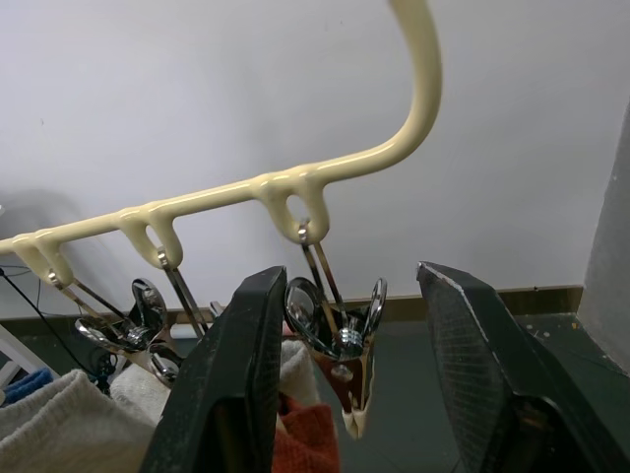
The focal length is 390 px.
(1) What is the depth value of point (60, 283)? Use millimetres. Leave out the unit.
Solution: 196
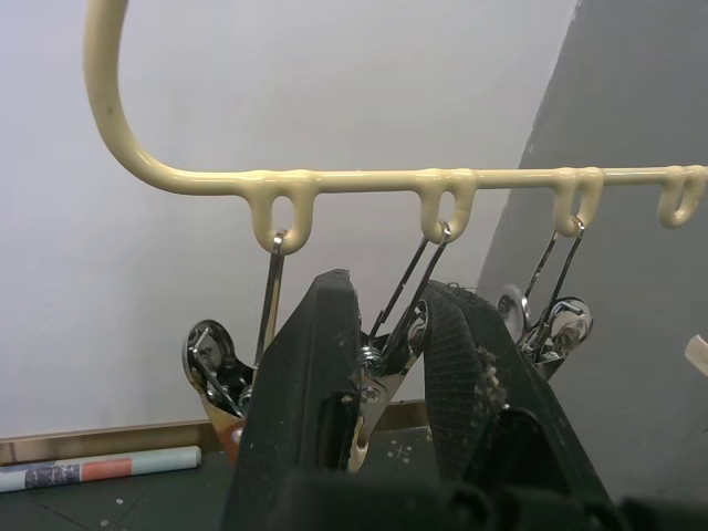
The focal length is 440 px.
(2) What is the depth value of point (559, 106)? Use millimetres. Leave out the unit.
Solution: 864
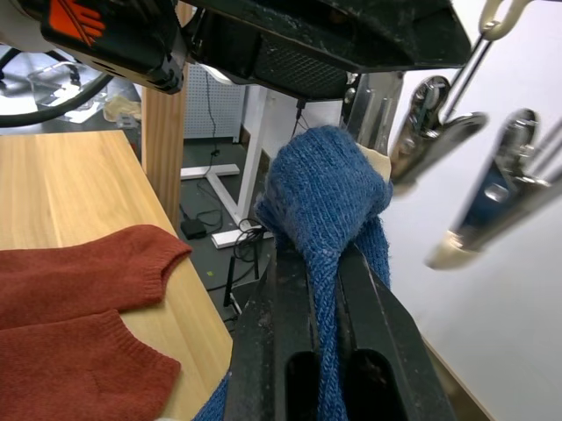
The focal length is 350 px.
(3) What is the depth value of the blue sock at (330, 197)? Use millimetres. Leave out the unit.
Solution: 79
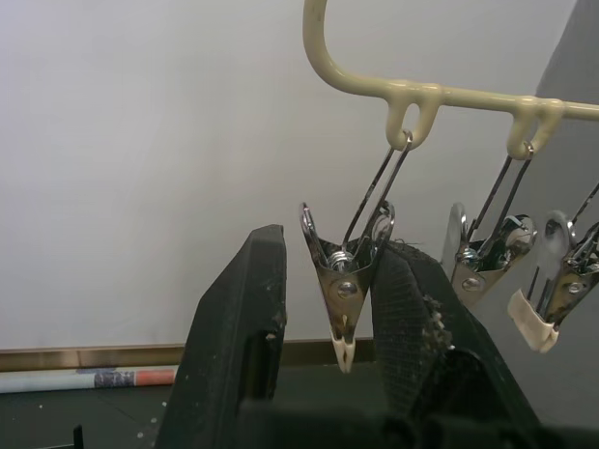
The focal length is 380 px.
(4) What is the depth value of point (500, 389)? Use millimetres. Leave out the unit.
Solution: 59
